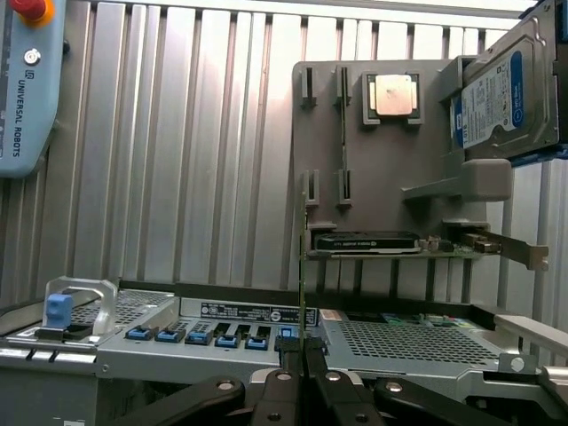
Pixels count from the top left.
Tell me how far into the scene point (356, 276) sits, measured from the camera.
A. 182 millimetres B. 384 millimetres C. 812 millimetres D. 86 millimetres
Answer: B
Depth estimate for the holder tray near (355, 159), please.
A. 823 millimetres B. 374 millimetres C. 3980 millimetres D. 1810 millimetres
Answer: B
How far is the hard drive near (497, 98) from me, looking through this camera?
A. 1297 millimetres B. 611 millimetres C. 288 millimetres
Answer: C
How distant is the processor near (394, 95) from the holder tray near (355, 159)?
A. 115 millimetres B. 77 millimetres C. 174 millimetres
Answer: B
